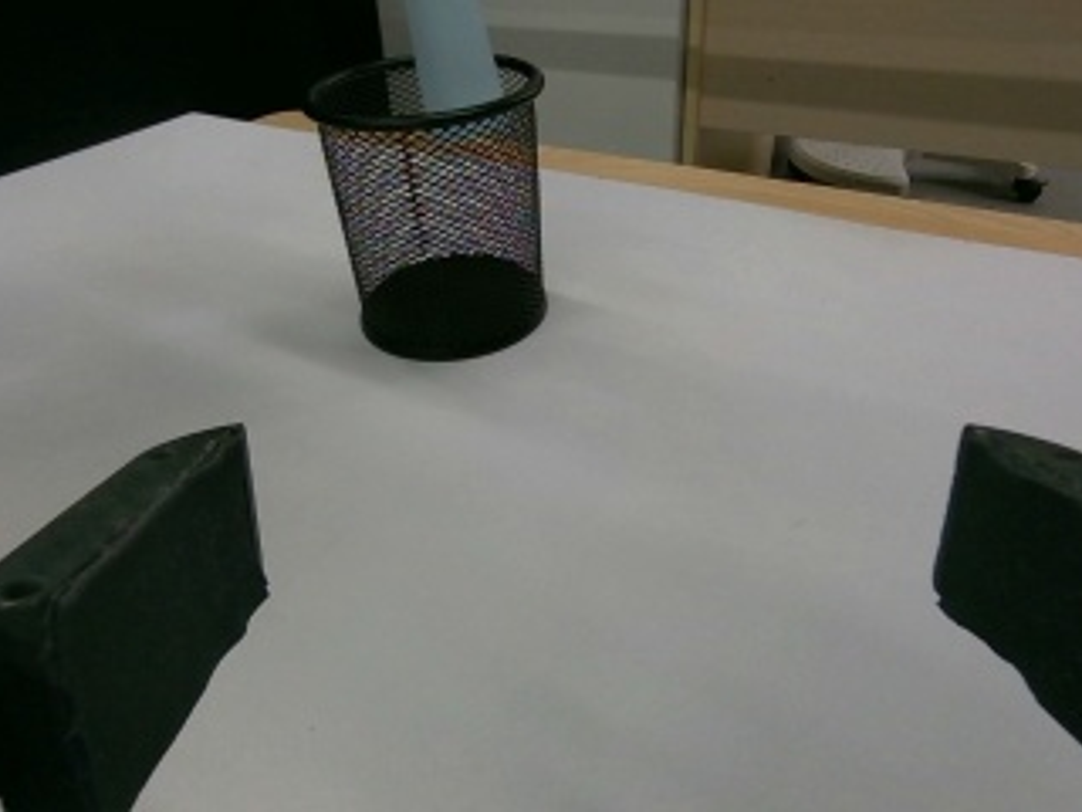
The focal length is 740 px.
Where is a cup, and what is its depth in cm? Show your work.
Location: (448, 218)
Edges: (339, 209), (539, 209)
Size in the image = 539 - 339 = 200 px
Actual size: about 7.6 cm
Depth = focal length * actual size / size in the image = 740 * 7.6 / 200 = 28.1 cm
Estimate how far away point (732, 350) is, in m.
0.293
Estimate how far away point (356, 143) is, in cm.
25.2
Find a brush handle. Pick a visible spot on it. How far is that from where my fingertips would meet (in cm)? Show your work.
Where the fingertips would meet: pixel (587, 447), depth: about 11.2 cm
Brush handle: pixel (441, 42), depth: about 27.6 cm
Forward = object depth - fingertip depth = 27.6 - 11.2 = 16.4 cm
Right of the fingertips: about -4.2 cm
Down from the fingertips: about -14.3 cm
Total distance = sqrt(forward^2 + right^2 + down^2) = sqrt(16.4^2 + (-4.2)^2 + (-14.3)^2) = 22.2 cm
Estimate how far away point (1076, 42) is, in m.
1.084
